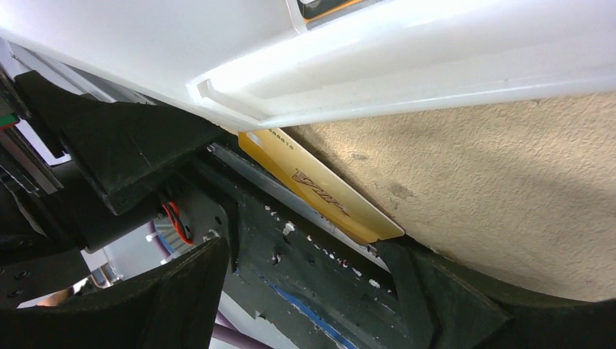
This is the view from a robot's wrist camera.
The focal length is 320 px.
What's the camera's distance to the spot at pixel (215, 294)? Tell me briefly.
The depth is 0.128 m.
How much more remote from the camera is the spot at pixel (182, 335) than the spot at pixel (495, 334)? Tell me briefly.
That's about 0.032 m.
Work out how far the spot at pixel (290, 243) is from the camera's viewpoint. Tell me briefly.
0.178 m or so.
